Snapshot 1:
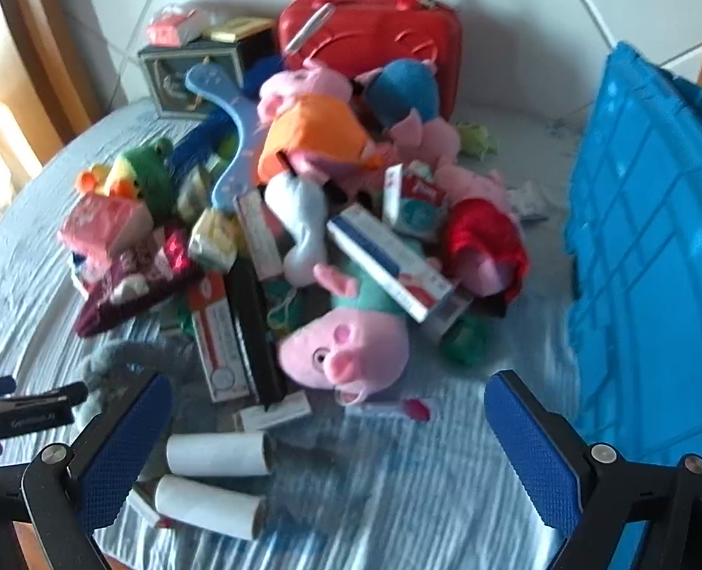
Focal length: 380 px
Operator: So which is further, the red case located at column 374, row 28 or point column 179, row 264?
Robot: red case located at column 374, row 28
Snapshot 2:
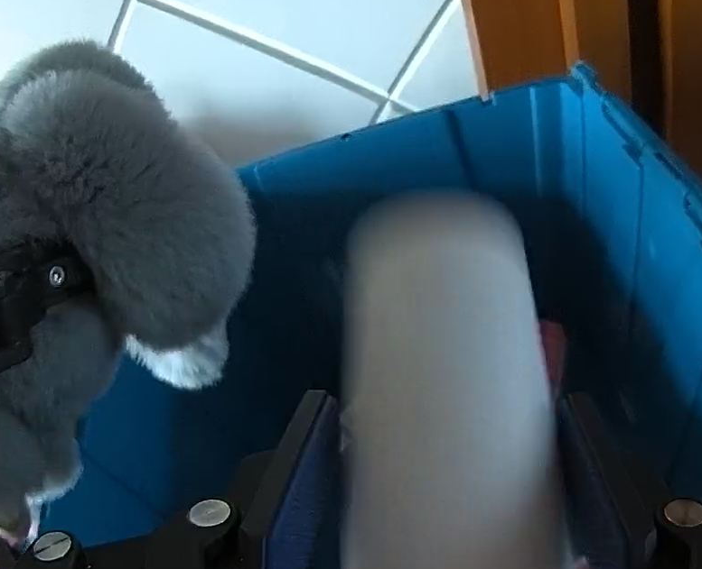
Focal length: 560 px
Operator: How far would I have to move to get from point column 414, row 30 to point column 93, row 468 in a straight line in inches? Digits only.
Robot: 27.9
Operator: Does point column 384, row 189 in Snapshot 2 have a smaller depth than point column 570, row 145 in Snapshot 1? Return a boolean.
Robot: true
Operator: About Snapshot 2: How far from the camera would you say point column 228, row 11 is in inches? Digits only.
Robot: 28.1
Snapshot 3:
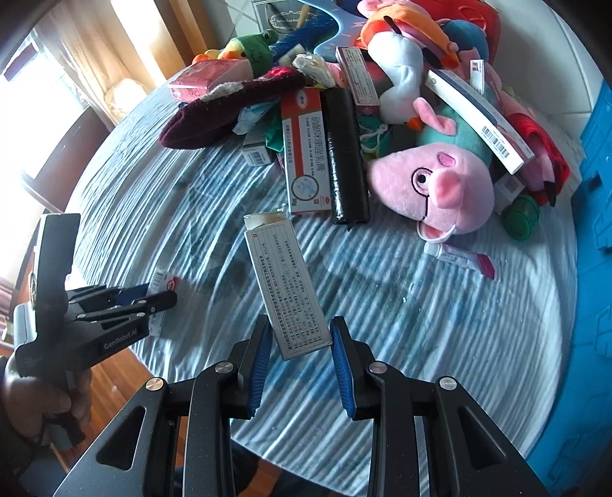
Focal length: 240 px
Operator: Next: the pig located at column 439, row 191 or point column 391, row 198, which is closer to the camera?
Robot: pig located at column 439, row 191
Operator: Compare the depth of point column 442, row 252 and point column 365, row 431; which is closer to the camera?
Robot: point column 365, row 431
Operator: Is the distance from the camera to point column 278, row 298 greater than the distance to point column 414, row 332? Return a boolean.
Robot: false
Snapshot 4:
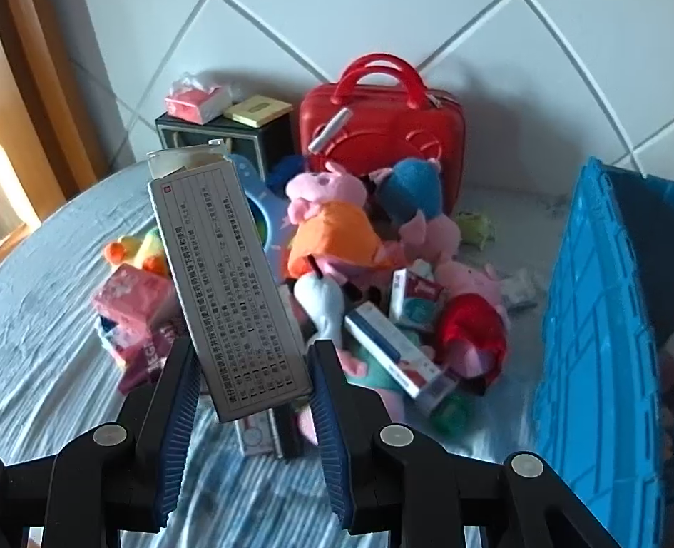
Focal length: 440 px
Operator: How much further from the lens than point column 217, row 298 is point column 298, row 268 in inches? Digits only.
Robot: 18.8
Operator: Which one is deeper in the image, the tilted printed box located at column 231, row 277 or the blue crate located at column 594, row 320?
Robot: blue crate
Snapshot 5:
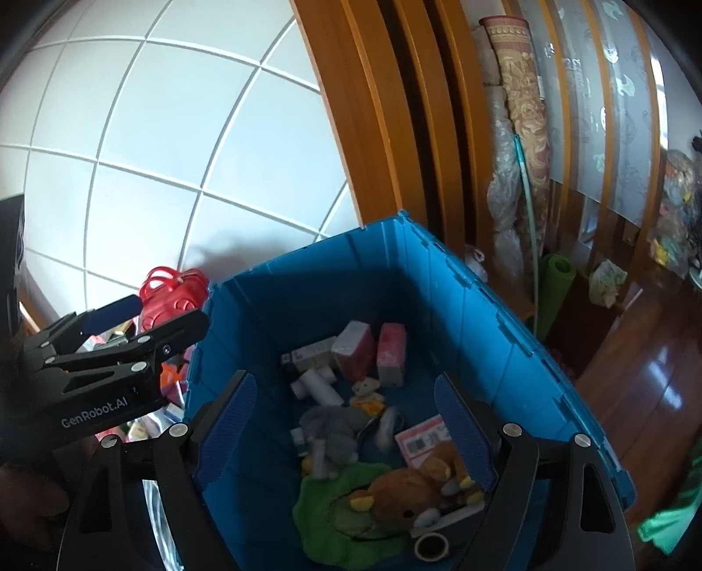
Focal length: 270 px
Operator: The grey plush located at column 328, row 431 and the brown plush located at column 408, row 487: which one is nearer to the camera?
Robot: brown plush
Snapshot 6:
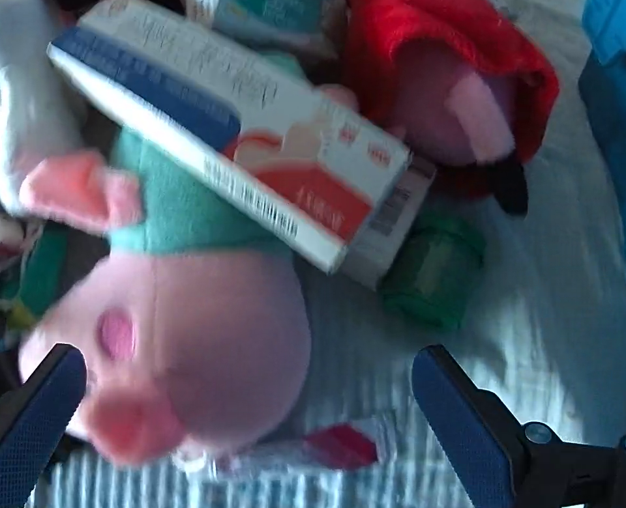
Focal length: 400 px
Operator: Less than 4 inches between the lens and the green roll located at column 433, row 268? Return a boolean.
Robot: false
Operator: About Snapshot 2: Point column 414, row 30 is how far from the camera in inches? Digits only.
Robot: 29.9
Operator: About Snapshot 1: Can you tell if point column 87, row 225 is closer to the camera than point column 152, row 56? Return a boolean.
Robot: true
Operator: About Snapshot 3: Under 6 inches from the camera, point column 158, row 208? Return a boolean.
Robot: false
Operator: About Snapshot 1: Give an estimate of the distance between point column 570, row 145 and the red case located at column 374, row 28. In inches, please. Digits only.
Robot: 17.7
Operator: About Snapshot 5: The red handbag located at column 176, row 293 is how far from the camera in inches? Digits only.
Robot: 28.0
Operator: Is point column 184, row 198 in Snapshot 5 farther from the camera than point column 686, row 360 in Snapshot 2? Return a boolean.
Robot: true
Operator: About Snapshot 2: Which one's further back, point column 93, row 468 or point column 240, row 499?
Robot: point column 93, row 468
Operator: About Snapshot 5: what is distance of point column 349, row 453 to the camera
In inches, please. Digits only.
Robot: 16.2
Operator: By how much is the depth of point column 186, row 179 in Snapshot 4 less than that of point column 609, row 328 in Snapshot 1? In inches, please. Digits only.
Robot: 5.1
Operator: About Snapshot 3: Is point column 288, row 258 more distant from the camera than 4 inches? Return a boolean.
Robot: true
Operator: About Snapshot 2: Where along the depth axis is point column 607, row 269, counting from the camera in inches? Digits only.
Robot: 16.4
